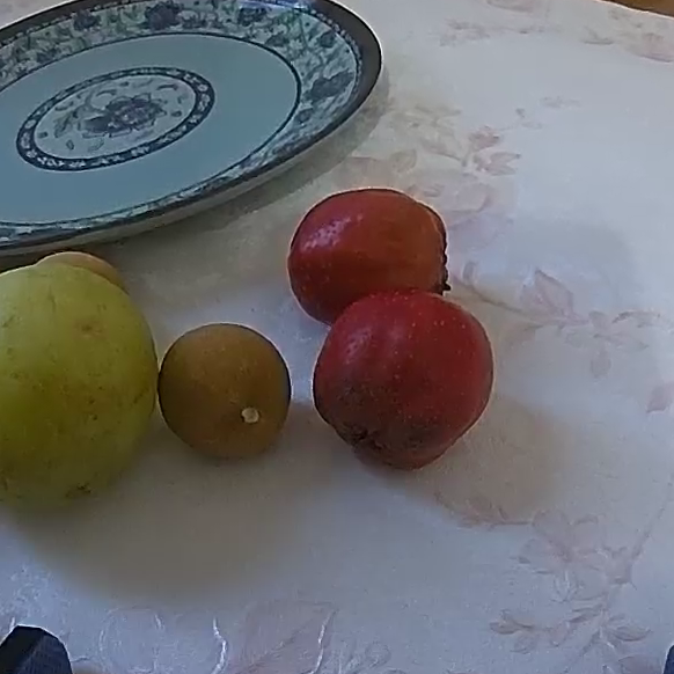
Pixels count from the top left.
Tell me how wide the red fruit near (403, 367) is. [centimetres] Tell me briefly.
Width-wise, the red fruit near (403, 367) comes in at 2.9cm.

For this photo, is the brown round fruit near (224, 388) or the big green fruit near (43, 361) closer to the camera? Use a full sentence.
Looking at the brown round fruit near (224, 388) and the big green fruit near (43, 361), the camera sits closer to the big green fruit.

